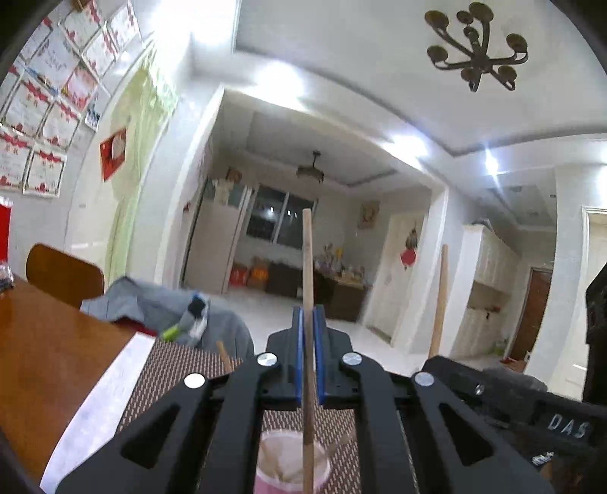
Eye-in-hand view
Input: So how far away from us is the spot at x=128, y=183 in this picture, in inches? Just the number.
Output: 70.4
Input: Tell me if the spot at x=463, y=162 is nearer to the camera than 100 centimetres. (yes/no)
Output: no
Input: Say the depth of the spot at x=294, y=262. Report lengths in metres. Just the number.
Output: 5.134
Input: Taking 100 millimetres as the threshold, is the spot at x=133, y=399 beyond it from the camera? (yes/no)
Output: yes
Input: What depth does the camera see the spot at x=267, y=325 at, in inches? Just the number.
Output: 114.0
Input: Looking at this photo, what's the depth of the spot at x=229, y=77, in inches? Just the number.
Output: 85.0
